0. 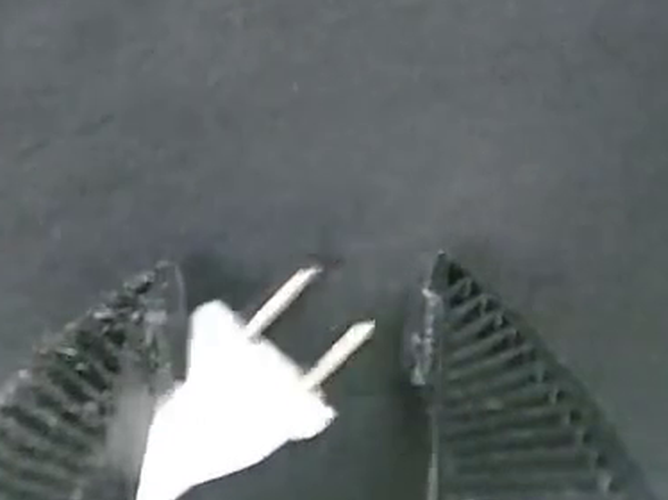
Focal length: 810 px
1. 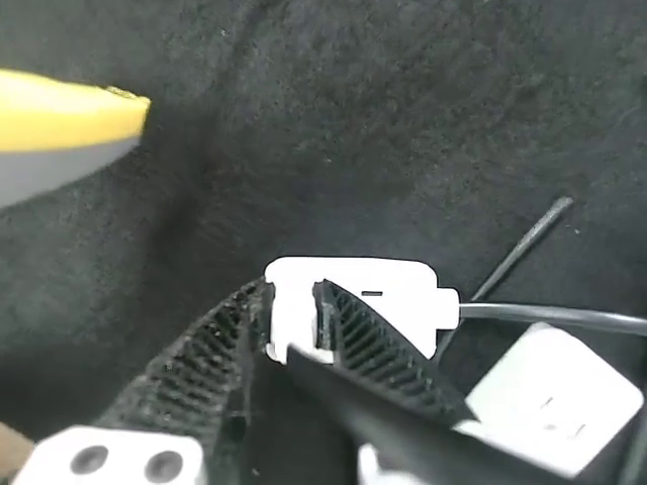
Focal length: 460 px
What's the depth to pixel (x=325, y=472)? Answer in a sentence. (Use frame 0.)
Pixel (x=325, y=472) appears at a camera distance of 13.7 cm.
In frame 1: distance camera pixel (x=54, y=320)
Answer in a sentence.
Pixel (x=54, y=320) is at a depth of 15.4 cm.
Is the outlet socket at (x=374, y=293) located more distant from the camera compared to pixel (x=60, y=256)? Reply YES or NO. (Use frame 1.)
NO
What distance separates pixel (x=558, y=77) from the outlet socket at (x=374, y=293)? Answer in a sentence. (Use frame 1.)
The distance of pixel (x=558, y=77) from the outlet socket at (x=374, y=293) is about 8.6 cm.
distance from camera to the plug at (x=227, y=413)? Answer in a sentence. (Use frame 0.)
The depth of the plug at (x=227, y=413) is 12.9 cm.
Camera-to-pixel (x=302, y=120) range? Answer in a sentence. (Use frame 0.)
Along the camera's viewing axis, pixel (x=302, y=120) is 12.3 cm out.
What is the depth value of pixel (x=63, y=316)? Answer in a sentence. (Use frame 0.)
From where the picture was taken, pixel (x=63, y=316) is about 12.2 cm away.
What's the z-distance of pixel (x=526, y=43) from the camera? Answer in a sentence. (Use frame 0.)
Pixel (x=526, y=43) is at a depth of 12.8 cm.
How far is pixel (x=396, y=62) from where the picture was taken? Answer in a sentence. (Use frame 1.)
Measured from the camera, pixel (x=396, y=62) is 14.5 cm away.
